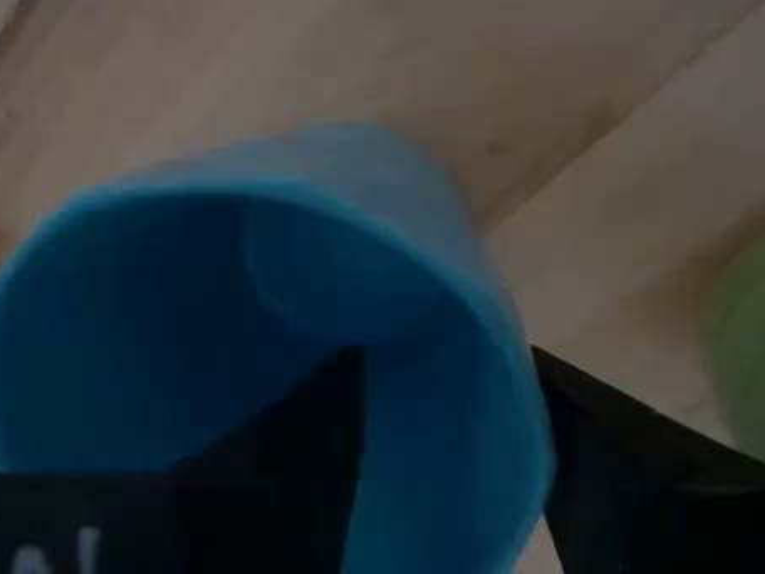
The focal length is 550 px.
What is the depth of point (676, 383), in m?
0.188
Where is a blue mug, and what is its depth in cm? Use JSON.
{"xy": [284, 247], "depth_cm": 15.8}
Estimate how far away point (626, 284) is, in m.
0.173
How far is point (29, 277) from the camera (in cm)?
7.6
